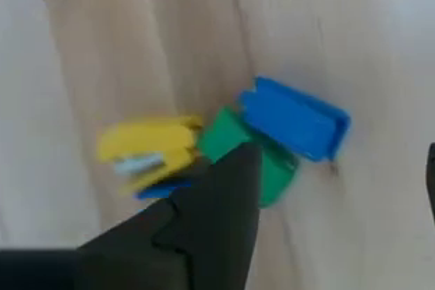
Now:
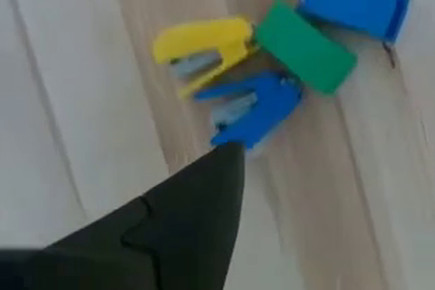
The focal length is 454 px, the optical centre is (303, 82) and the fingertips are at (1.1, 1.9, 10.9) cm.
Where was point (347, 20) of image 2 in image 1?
[287, 136]
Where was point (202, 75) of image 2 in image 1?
[146, 176]
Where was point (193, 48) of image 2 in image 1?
[137, 147]
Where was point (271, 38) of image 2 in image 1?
[214, 144]
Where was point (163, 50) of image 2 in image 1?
[108, 149]
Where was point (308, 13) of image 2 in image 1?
[250, 124]
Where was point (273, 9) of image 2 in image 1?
[218, 115]
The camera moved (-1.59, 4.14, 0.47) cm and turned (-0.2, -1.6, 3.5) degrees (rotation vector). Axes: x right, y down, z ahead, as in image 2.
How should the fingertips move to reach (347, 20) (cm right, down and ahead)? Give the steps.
In image 1: (287, 136)
Lens distortion: small
With the camera's turn undone = (287, 136) rotated by (0.2, 1.6, -3.5) degrees = (303, 135)
Disparity in y = 135 − 20 = 115 px
Pixels from centre = 135 − 82 = 53 px
Depth = (focal length × move down − pixels from centre × move ahead) ÷ disparity = (454 × 4.14 − 53 × 0.47) ÷ 115 = (1879.56 − 24.91) ÷ 115 = 1854.65 ÷ 115 = 16.1 cm
Right of the camera = (x − centre x) × depth ÷ focal length = (347 − 303) × 16.1 ÷ 454 = 1.6 cm
Down from the camera = (y − centre y) × depth ÷ focal length = (20 − 82) × 16.1 ÷ 454 = -2.2 cm
Offset = (right, down, depth) − fingertips = (1.6, -2.2, 16.1) − (1.1, 1.9, 10.9) = (0.5, -4.1, 5.2) cm
Would closing now pinch that exact spot? no
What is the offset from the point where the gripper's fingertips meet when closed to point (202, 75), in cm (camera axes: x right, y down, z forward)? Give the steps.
In image 1: (146, 176)
Lens distortion: small
With the camera's turn undone = (146, 176) rotated by (0.2, 1.6, -3.5) degrees = (166, 182)
Disparity in y = 182 − 75 = 107 px
Pixels from centre = 182 − 82 = 100 px
Depth = (focal length × move down − pixels from centre × move ahead) ÷ disparity = (454 × 4.14 − 100 × 0.47) ÷ 107 = (1879.56 − 47) ÷ 107 = 1832.56 ÷ 107 = 17.1 cm
Right of the camera = (x − centre x) × depth ÷ focal length = (202 − 303) × 17.1 ÷ 454 = -3.8 cm
Down from the camera = (y − centre y) × depth ÷ focal length = (75 − 82) × 17.1 ÷ 454 = -0.3 cm
Offset = (right, down, depth) − fingertips = (-3.8, -0.3, 17.1) − (1.1, 1.9, 10.9) = (-4.9, -2.2, 6.2) cm
Would closing now pinch that exact spot? no
